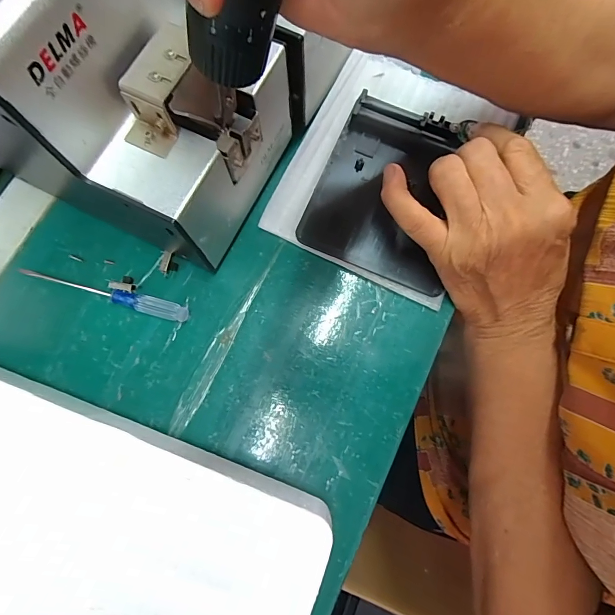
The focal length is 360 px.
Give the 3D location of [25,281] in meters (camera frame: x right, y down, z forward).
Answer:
(-0.202, -0.018, 0.260)

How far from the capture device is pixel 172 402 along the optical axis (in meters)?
0.244

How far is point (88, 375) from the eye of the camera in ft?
0.811

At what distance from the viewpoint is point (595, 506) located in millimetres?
203

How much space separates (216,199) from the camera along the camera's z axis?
0.809 feet

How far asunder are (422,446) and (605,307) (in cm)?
23.3

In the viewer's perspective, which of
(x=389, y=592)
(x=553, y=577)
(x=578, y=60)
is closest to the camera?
(x=578, y=60)

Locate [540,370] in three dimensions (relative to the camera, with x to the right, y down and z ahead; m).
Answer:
(0.155, 0.042, 0.243)

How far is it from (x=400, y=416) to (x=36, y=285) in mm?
270

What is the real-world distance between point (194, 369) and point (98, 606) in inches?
5.33

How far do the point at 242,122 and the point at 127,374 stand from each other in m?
0.178

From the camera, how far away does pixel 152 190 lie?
19.0 centimetres

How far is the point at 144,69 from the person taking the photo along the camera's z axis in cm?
17.7

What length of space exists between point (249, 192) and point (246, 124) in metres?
0.053

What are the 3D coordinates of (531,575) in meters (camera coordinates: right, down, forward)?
(0.144, 0.173, 0.235)

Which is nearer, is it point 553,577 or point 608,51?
point 608,51

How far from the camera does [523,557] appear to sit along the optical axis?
9.42 inches

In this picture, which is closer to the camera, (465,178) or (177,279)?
(465,178)

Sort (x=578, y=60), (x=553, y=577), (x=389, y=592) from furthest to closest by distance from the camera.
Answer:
1. (x=389, y=592)
2. (x=553, y=577)
3. (x=578, y=60)

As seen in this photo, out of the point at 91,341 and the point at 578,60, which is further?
the point at 91,341

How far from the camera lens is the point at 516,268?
223mm

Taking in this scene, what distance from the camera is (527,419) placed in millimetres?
242

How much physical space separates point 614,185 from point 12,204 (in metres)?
0.426
